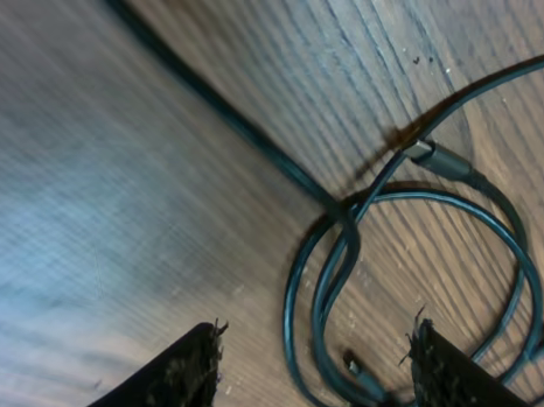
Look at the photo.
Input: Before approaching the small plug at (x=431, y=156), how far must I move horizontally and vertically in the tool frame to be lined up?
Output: 43 millimeters right, then 27 millimeters up.
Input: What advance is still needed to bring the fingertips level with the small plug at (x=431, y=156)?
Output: 68 millimeters.
